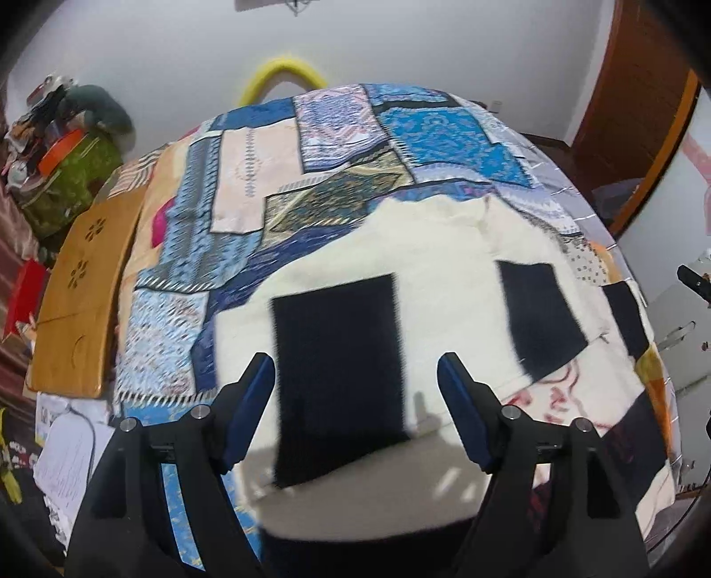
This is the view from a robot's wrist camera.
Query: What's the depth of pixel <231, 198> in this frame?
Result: 42.2 centimetres
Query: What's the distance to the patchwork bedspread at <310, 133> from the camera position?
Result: 47.0 centimetres
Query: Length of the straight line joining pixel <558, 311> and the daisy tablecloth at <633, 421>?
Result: not in frame
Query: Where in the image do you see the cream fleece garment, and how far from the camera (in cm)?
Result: <444, 267>, 23.3 centimetres
